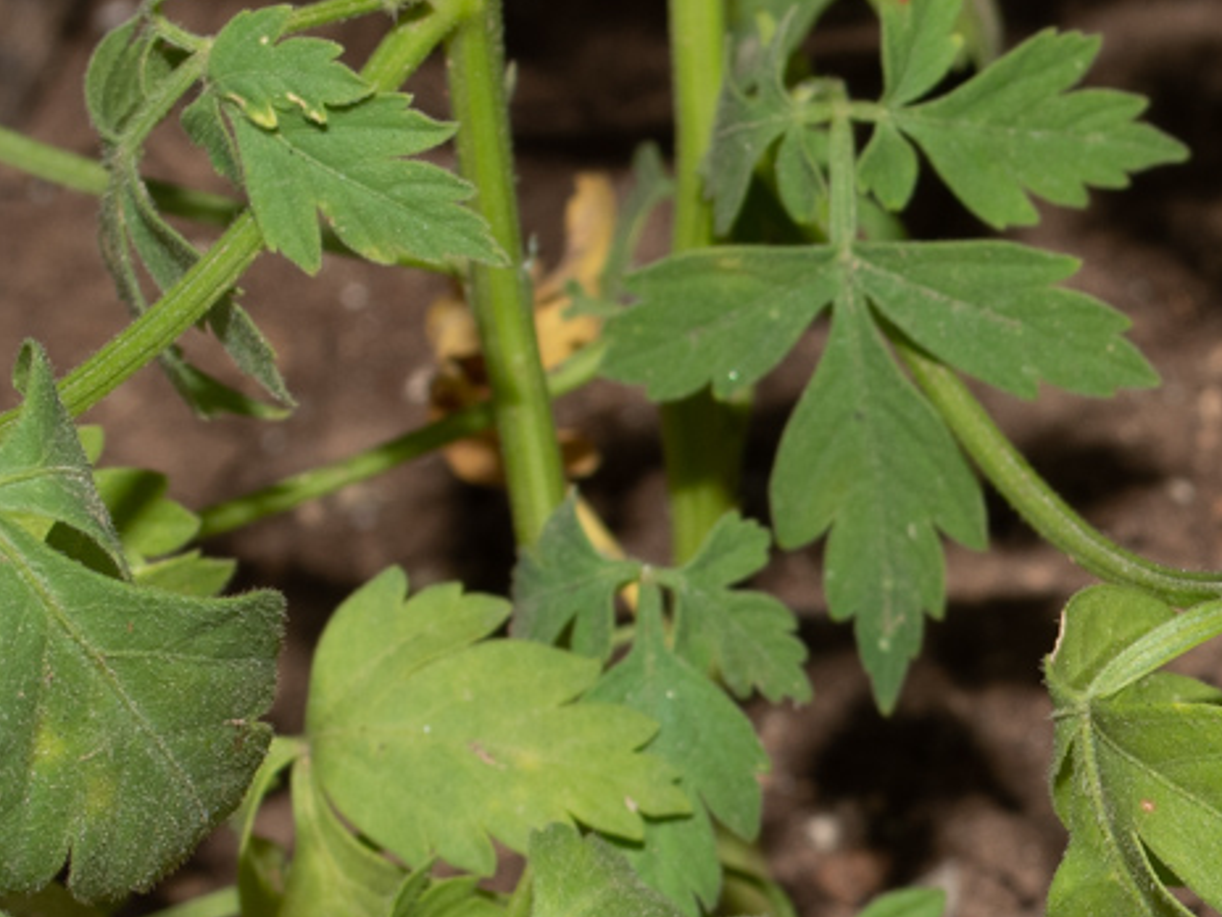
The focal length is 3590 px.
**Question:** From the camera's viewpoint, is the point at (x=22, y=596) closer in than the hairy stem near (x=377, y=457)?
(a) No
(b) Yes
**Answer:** b

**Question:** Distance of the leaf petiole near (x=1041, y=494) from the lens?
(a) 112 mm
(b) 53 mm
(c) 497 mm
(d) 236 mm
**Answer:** d

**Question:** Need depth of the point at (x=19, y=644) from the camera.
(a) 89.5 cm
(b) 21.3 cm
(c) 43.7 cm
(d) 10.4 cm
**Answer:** b

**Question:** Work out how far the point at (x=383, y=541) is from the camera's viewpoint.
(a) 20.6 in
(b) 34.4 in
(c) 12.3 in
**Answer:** c

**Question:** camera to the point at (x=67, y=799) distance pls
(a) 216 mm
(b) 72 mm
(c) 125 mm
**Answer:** a

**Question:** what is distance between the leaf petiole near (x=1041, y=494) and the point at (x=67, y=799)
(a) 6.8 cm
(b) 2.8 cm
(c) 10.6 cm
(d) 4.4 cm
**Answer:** a

